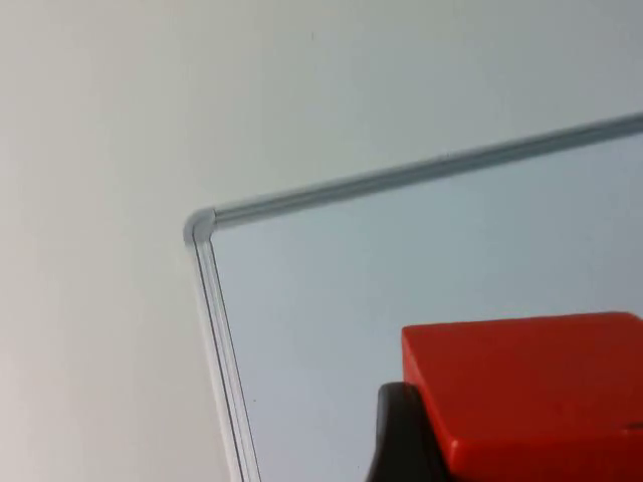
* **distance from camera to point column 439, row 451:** 0.095 m
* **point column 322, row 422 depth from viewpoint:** 0.386 m
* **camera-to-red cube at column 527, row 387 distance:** 0.105 m
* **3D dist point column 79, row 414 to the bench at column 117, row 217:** can't see any bench
